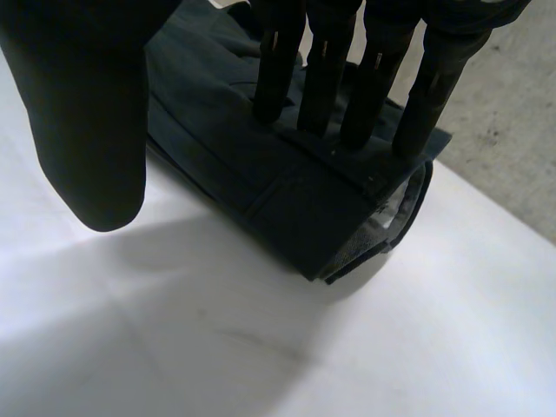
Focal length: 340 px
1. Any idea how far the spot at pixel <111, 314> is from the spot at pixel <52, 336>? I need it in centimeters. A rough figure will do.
About 3 centimeters apart.
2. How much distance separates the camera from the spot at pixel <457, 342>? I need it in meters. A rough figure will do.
The spot at pixel <457, 342> sits about 0.25 meters away.
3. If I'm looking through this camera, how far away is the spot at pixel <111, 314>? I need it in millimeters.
Looks like 181 millimeters.
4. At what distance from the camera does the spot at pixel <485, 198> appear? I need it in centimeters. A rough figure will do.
I'd estimate 48 centimeters.
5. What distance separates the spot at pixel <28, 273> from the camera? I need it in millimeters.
Around 181 millimeters.
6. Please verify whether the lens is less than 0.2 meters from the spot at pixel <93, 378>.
Yes
